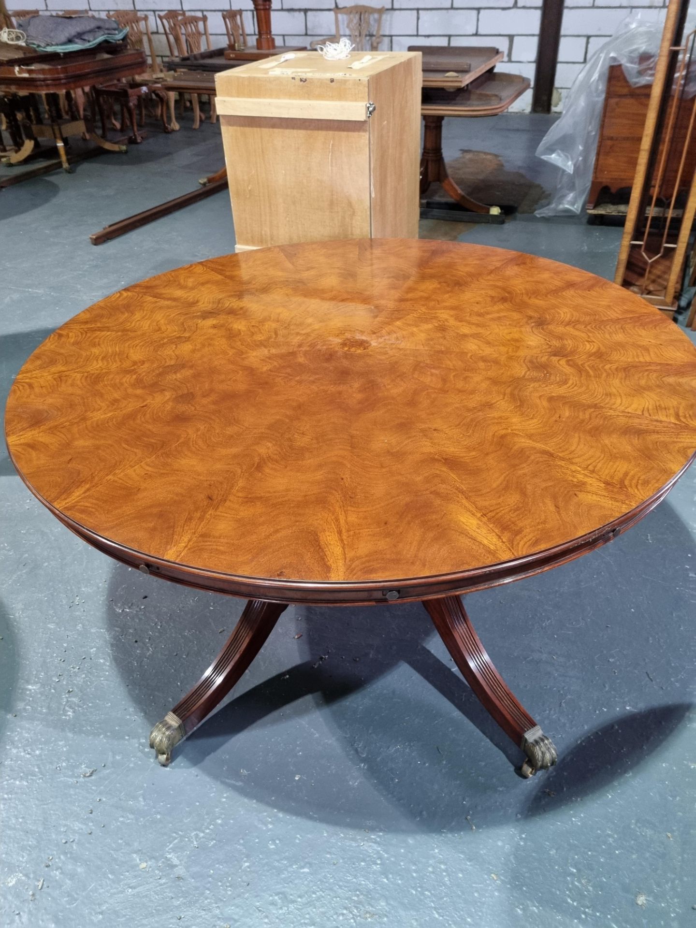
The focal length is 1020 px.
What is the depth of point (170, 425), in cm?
218.3
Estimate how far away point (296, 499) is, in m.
1.997
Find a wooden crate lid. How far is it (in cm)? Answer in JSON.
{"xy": [308, 75], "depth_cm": 303.5}
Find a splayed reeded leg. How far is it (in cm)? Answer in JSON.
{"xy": [490, 683], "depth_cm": 245.5}
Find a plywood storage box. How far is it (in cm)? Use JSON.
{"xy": [323, 147], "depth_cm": 312.8}
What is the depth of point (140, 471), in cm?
207.1
